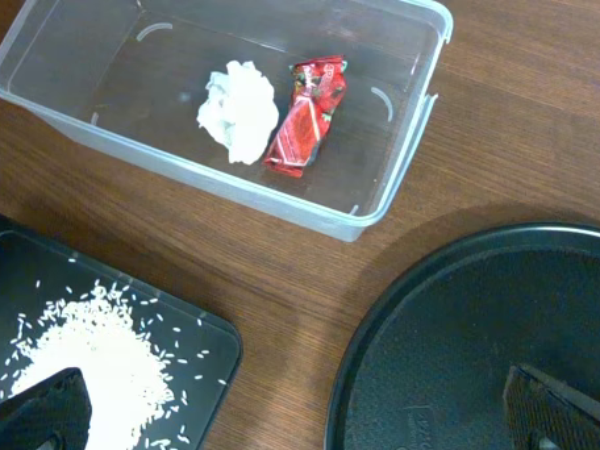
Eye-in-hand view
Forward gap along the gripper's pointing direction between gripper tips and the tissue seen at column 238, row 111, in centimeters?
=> 30.9 centimeters more.
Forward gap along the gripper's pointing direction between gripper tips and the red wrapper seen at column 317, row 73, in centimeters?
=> 34.5 centimeters more.
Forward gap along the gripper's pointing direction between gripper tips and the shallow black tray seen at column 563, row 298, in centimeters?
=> 22.4 centimeters more.
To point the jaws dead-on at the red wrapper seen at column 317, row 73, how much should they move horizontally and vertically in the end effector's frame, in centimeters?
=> You'd move 1.7 centimeters right and 3.6 centimeters up.
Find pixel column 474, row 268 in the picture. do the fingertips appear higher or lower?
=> In the picture, the fingertips appear lower than pixel column 474, row 268.
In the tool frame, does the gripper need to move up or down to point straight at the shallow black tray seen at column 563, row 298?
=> Move the gripper down.
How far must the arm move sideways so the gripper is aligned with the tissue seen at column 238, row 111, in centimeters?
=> 5.2 centimeters left, roughly.
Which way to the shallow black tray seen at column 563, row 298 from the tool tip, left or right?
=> Right, I think.
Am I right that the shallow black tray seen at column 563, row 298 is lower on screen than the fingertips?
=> No.
